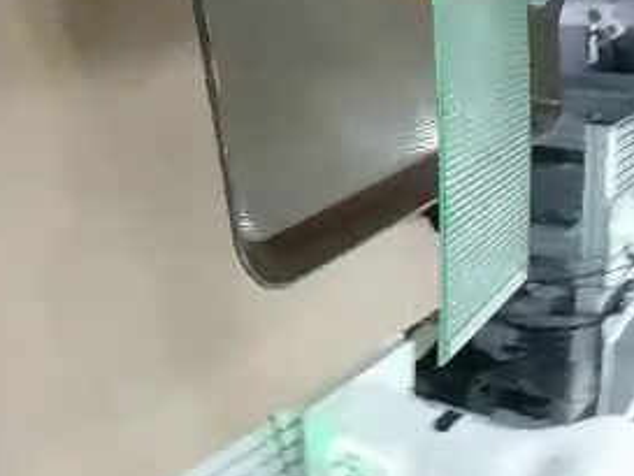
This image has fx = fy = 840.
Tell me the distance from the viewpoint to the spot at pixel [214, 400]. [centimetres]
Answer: 69.7 cm
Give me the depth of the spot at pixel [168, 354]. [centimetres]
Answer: 64.4 cm
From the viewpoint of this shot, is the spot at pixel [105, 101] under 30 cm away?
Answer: Nope
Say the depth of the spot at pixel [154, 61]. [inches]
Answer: 23.0 in
